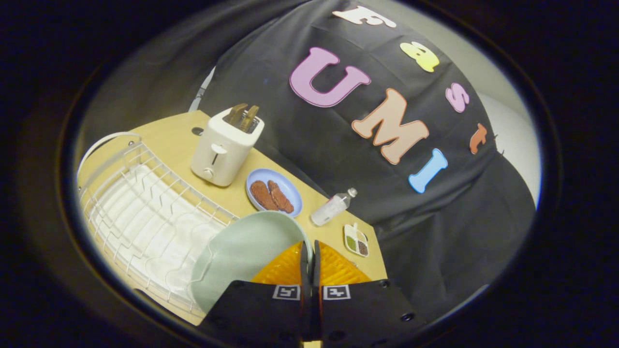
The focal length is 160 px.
(1) Depth of the surface at (426, 211) from the viewer? Reply in plain English.
Solution: Maybe 803 mm.
(2) For the surface at (227, 191) and the surface at (306, 93), whose distance to the camera is larger? Reply in plain English.
Solution: The farther one is the surface at (306, 93).
(3) How much distance separates the camera from the surface at (204, 160)? Reply in plain English.
Solution: Approximately 301 mm.
(4) What distance is there between the surface at (227, 191) and the surface at (213, 129)? Reply in plain English.
Solution: ~190 mm
(5) How far back from the lens is the surface at (343, 80)? Reply in plain English.
Solution: Around 539 mm.
